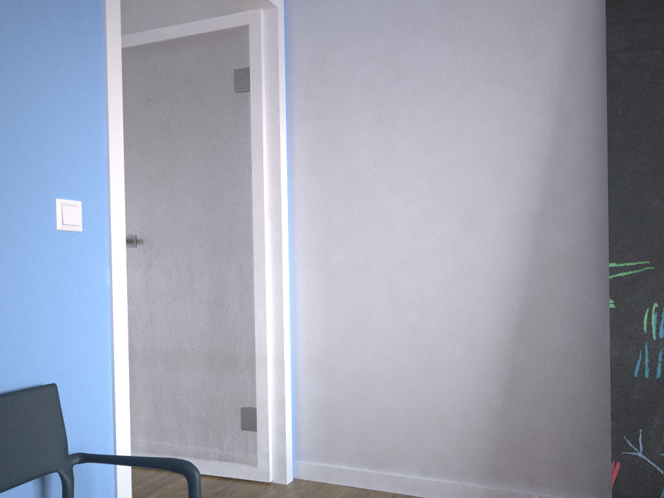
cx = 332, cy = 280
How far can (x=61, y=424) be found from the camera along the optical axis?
4.52 feet

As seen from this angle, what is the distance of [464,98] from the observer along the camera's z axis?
225cm

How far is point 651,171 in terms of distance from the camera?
1899 millimetres

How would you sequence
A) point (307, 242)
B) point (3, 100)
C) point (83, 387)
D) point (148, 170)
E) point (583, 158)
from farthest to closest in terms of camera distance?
point (148, 170) > point (307, 242) > point (583, 158) > point (83, 387) > point (3, 100)

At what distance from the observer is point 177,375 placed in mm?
2685

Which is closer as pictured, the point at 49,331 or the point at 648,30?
the point at 49,331

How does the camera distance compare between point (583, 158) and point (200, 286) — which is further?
point (200, 286)

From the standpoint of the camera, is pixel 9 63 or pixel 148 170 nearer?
pixel 9 63

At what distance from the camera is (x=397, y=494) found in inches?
93.7

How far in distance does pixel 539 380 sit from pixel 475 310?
1.15 feet

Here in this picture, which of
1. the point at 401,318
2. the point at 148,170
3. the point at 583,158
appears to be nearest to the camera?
the point at 583,158

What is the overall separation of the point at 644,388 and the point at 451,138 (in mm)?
1139

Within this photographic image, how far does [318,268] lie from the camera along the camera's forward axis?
253 centimetres

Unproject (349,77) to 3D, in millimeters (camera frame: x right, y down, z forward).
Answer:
(73, -867, 2450)

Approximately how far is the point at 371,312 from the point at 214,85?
1235mm

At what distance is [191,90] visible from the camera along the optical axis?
2.63 meters

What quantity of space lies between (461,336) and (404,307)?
0.26 m

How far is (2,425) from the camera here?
1.25m

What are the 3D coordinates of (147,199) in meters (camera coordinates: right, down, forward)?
(-0.87, -0.38, 2.72)

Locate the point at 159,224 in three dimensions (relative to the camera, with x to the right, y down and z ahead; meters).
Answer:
(-0.81, -0.27, 2.70)

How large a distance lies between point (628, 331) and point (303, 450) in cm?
143

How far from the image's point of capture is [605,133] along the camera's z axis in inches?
80.8

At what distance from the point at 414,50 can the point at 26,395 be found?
1.88 metres
